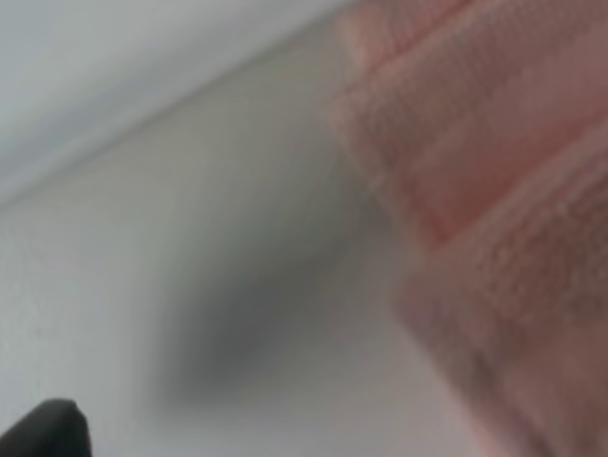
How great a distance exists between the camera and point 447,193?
0.131 metres

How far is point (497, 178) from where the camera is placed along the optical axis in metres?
0.131

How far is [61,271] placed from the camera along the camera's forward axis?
0.431ft

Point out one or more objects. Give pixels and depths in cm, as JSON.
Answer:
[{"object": "pink towel", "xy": [570, 190], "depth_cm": 13.0}]

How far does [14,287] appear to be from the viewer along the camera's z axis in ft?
0.431

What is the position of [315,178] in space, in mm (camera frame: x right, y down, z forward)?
(2, -7, 131)

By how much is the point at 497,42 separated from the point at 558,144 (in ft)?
0.058

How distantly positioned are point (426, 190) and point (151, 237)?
0.041m

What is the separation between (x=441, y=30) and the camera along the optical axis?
0.410ft

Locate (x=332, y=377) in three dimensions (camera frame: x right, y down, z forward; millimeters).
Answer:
(4, 23, 139)

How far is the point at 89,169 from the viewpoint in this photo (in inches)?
5.03

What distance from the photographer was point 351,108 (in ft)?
0.420

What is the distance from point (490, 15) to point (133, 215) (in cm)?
5.8

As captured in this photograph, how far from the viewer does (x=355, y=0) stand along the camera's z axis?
12.5cm
